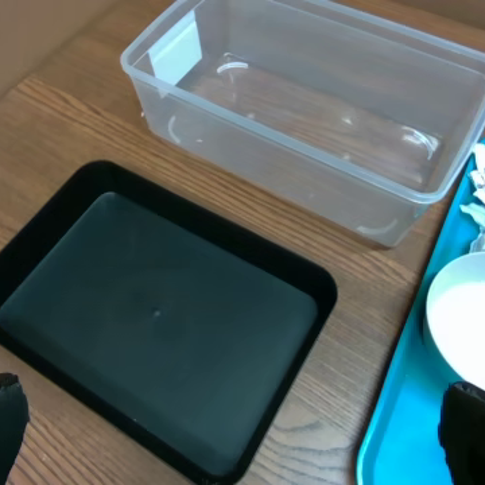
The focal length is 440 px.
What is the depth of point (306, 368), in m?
0.363
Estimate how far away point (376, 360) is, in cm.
36.4
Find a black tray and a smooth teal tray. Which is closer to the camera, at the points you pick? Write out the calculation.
Black tray: at (162, 310), depth ≈ 39.0 cm
Smooth teal tray: at (402, 458), depth ≈ 32.5 cm
Compare the depths: 32.5 < 39.0
Closer to the camera: smooth teal tray
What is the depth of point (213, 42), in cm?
52.2
